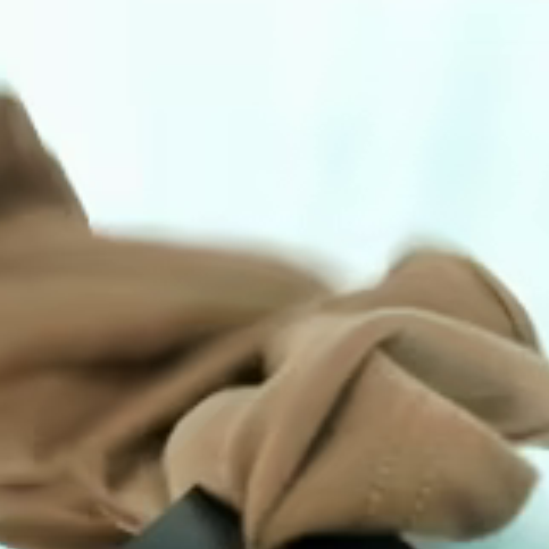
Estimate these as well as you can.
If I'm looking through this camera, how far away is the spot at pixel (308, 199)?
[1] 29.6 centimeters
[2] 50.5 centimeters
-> 2
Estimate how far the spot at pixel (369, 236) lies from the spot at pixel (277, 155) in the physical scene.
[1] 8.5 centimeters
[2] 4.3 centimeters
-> 1
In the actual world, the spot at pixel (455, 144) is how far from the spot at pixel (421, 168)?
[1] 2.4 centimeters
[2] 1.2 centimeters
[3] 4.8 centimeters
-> 1
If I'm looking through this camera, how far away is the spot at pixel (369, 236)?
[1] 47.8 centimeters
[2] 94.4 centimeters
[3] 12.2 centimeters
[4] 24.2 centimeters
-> 1
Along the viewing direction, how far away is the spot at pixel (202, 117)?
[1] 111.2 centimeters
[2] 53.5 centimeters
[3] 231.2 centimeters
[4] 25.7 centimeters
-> 2
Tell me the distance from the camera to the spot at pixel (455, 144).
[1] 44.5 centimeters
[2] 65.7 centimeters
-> 1
